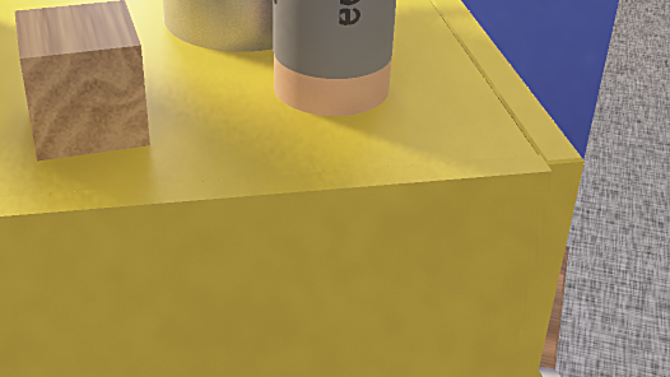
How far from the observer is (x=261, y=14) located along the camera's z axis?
1.211 ft

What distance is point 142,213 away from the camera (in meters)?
0.288

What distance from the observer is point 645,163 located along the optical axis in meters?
2.057

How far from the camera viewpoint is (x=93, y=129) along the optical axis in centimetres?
30.5

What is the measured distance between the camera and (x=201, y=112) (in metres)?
0.335

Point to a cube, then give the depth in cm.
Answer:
[83,79], 29.4 cm

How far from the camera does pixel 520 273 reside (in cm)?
33.4

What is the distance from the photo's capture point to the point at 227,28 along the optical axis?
0.371 meters
